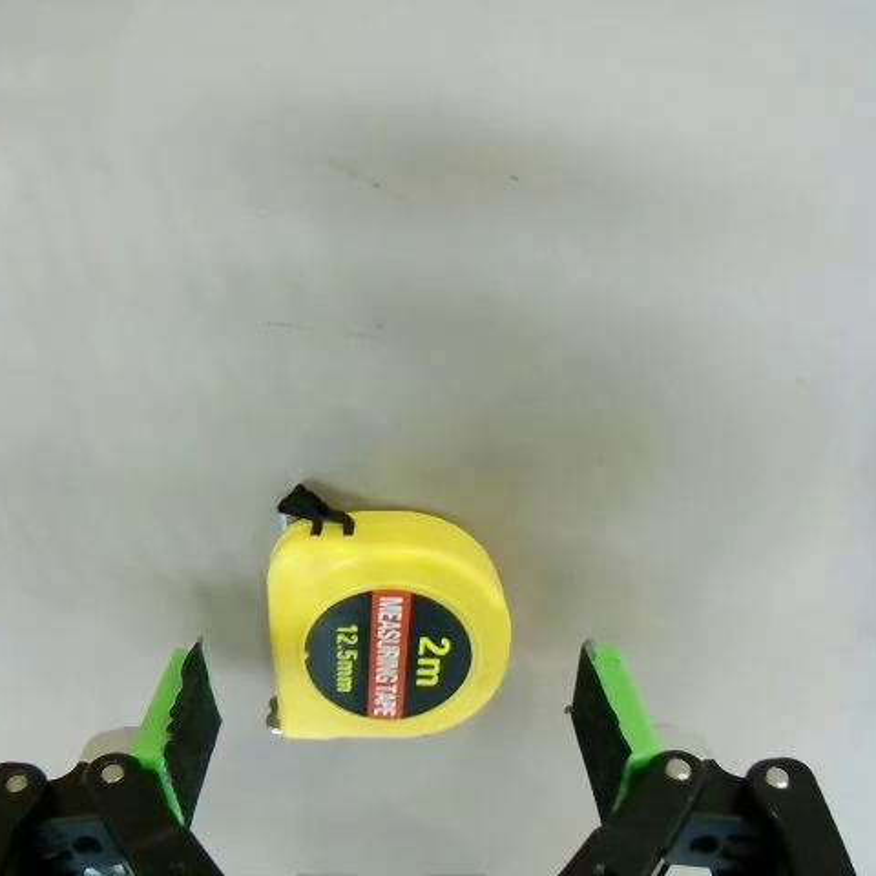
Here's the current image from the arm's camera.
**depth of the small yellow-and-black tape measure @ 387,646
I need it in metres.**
Somewhere near 0.148 m.

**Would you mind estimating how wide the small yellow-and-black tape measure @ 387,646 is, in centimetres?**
Looks like 5.4 cm.

